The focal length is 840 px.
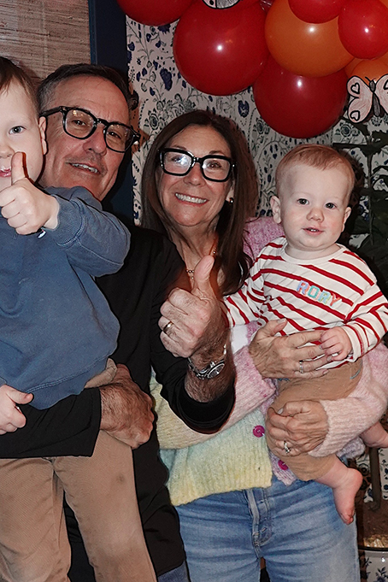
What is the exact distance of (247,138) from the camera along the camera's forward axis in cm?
330

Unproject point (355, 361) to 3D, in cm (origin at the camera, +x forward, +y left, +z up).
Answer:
(181, -35, -15)

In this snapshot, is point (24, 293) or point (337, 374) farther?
point (337, 374)

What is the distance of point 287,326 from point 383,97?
105cm

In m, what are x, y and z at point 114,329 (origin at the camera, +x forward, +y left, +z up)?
(1.38, 0.13, -0.06)

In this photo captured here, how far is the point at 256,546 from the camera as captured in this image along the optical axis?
1721 millimetres

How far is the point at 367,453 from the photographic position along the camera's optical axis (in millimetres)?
3516

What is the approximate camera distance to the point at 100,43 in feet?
8.10

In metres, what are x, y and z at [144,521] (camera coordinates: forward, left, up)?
(1.50, 0.09, -0.41)

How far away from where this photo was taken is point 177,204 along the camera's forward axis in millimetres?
1799

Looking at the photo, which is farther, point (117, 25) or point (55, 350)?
point (117, 25)

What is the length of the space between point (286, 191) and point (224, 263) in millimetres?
210

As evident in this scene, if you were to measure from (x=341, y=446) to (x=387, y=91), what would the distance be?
1192 millimetres

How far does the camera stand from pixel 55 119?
163 cm

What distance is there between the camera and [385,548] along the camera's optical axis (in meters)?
3.07

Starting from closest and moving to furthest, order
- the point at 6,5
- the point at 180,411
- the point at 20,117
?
the point at 20,117, the point at 180,411, the point at 6,5

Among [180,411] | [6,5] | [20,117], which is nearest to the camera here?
[20,117]

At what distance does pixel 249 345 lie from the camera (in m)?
1.75

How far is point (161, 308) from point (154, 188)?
42 cm

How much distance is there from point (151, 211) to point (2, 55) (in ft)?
2.28

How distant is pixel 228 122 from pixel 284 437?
720mm

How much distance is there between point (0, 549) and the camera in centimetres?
134

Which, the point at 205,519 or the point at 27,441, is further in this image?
the point at 205,519
